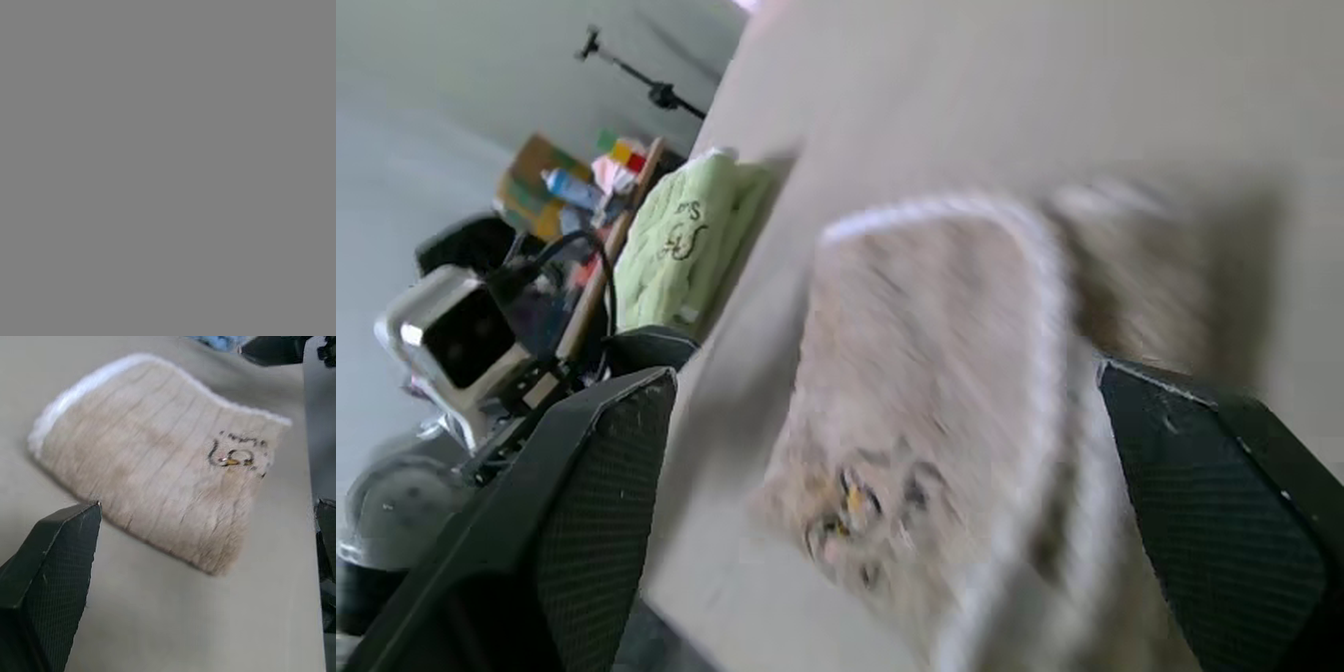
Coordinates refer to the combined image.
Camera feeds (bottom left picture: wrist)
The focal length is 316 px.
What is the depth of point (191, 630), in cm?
14.0
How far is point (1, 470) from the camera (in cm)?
16.6
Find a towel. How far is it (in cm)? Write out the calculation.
Pixel: (155, 460)
Endpoints: (51, 402), (252, 499)
Span in the image = sqrt((252 - 51)**2 + (499 - 402)**2) = 223 px
True span ~ 13.0 cm
Distance = focal length * true span / span in the image = 316 * 13.0 / 223 = 18.4 cm
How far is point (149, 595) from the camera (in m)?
0.144
